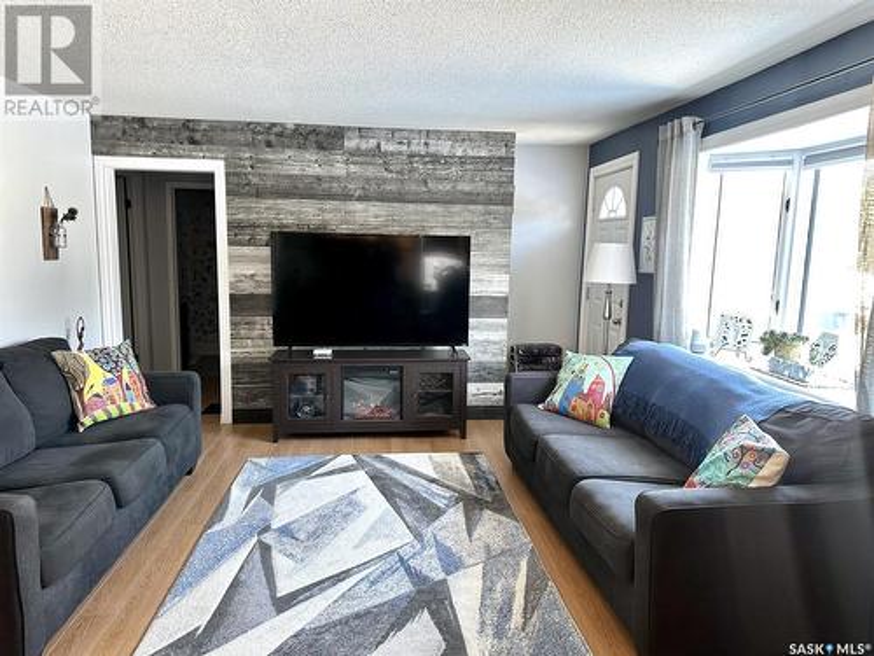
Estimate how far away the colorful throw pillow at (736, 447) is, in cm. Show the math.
Endpoints: (684, 485), (789, 454)
True size ≈ 41.0 cm
Size in the image = √((789 - 684)² + (485 - 454)²) = 109 px
Focal length ≈ 570 px
Depth = focal length × true size / size in the image = 570 × 41.0 / 109 = 214.4 cm
